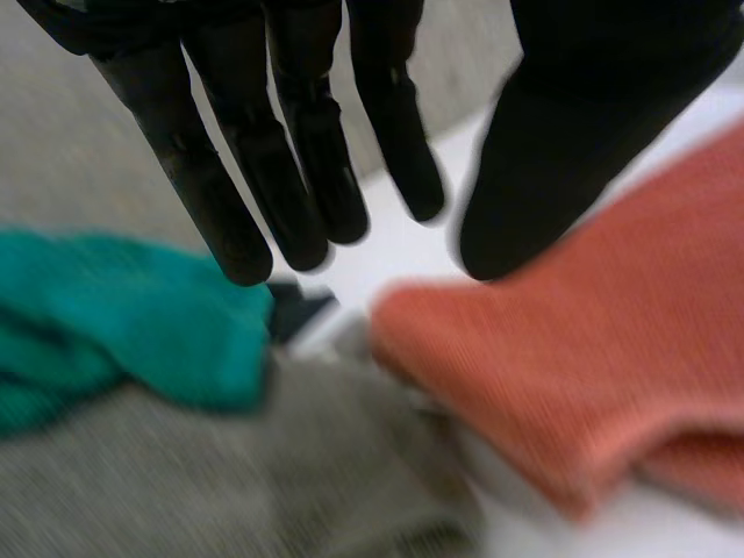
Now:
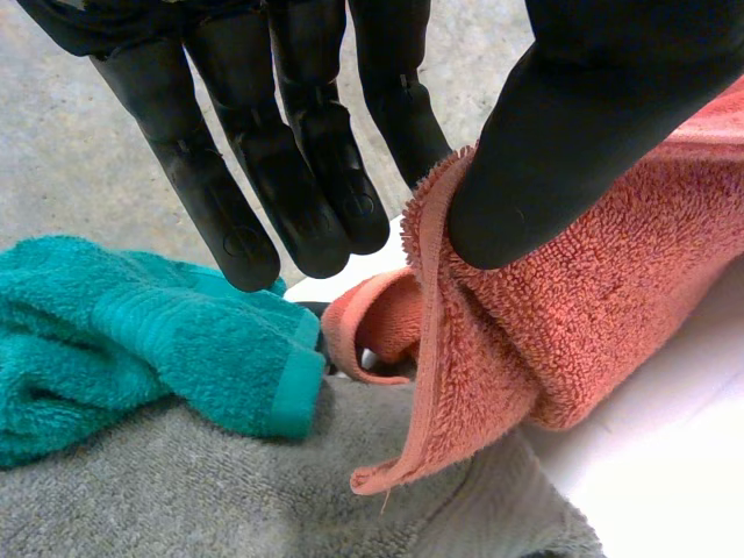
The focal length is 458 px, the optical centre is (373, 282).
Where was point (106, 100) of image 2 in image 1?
[49, 55]
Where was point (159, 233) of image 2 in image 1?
[114, 195]
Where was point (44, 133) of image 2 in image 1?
out of view
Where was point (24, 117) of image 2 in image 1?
out of view
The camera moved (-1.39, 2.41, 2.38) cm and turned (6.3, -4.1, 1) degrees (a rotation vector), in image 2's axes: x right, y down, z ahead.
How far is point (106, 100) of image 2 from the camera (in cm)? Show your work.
Same point in image 1: (49, 55)
Lens distortion: small
Corrected for the turn = (49, 55) rotated by (-6.3, 4.1, -1) degrees = (106, 128)
Shift in y = 128 - 100 = 28 px
Pixels from centre = 128 - 282 = -154 px
Depth = (focal length * move down - pixels from centre * move ahead) / shift = (458 * 2.41 - (-154) * 2.38) / 28 = (1103.78 - (-366.52)) / 28 = 1470.3 / 28 = 52.5 cm
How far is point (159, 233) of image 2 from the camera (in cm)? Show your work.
Same point in image 1: (114, 195)
Lens distortion: small
Corrected for the turn = (114, 195) rotated by (-6.3, 4.1, -1) degrees = (158, 253)
Shift in y = 253 - 233 = 20 px
Pixels from centre = 253 - 282 = -29 px
Depth = (focal length * move down - pixels from centre * move ahead) / shift = (458 * 2.41 - (-29) * 2.38) / 20 = (1103.78 - (-69.02)) / 20 = 1172.8 / 20 = 58.6 cm
